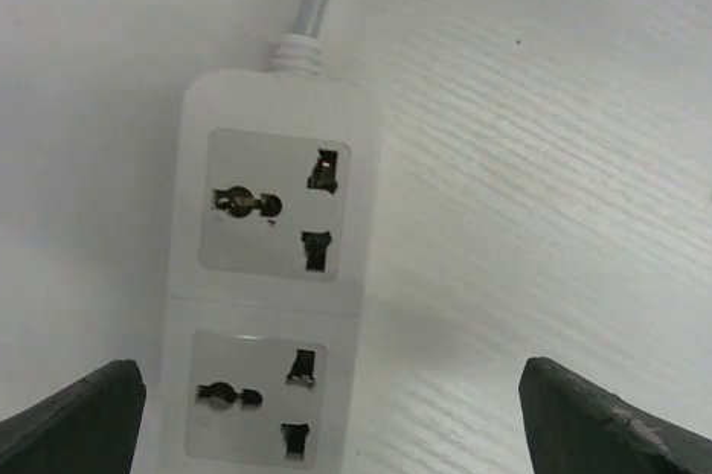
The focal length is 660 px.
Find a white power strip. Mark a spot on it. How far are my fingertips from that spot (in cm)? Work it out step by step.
Where the fingertips would meet: at (331, 370), depth ~ 14.9 cm
White power strip: at (270, 316), depth ~ 16.2 cm
Forward = object depth - fingertip depth = 16.2 - 14.9 = 1.3 cm
Right of the fingertips ~ -1.5 cm
Down from the fingertips ~ -1.2 cm
Straight-line distance = sqrt(forward**2 + right**2 + down**2) = sqrt(1.3**2 + (-1.5)**2 + (-1.2)**2) = 2.3 cm
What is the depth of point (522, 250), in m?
0.188
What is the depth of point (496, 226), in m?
0.187
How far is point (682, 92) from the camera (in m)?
0.180
